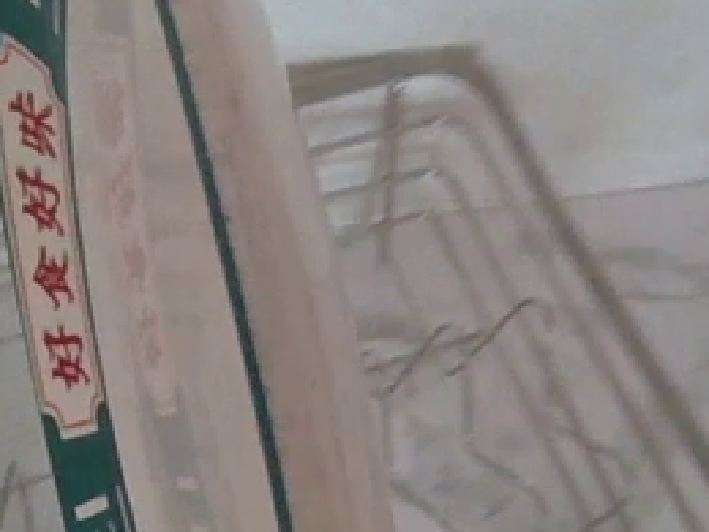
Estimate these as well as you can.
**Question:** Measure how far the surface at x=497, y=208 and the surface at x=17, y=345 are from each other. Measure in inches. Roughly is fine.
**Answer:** 9 inches

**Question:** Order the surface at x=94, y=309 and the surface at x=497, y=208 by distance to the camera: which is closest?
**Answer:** the surface at x=94, y=309

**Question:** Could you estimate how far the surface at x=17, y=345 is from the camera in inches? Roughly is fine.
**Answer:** 18 inches

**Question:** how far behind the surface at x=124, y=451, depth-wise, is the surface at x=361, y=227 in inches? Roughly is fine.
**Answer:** 12 inches

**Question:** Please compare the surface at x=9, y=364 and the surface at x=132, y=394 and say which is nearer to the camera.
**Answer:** the surface at x=132, y=394

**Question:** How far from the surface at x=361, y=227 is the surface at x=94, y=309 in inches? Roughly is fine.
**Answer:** 12 inches

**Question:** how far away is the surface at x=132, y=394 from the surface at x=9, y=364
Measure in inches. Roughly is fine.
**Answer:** 11 inches

